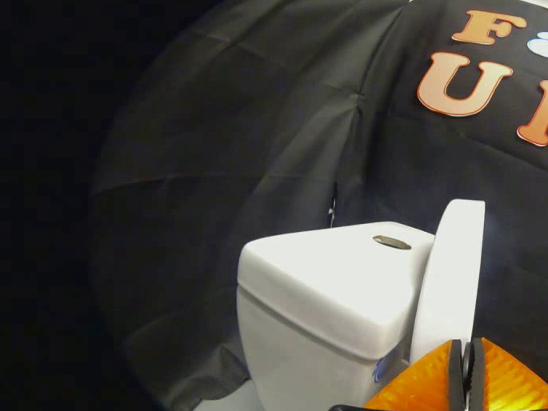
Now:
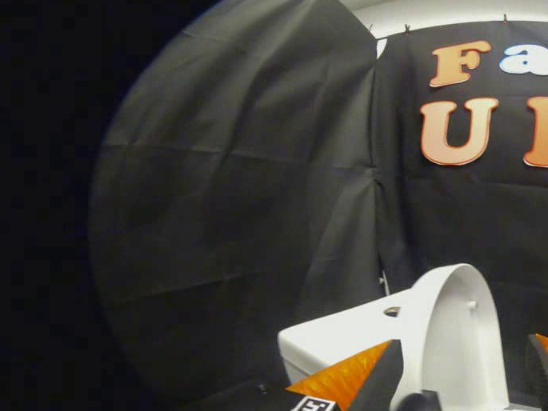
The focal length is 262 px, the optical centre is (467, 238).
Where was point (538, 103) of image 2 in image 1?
out of view
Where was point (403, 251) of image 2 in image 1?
[359, 186]
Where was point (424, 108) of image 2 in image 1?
[436, 55]
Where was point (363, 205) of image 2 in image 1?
[337, 128]
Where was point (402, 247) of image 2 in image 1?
[360, 182]
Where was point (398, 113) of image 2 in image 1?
[405, 52]
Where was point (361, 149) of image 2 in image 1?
[355, 74]
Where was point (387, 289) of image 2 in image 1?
[332, 221]
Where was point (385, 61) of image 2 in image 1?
[415, 5]
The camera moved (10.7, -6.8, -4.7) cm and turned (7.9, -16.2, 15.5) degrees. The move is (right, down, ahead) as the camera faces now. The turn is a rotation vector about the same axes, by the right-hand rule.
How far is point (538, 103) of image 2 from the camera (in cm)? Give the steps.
In image 1: out of view, so can't triangulate
Depth ≈ 93.6 cm
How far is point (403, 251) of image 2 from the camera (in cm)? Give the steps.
In image 1: (359, 186)
Lens distortion: too large to triangulate
Depth ≈ 118.5 cm
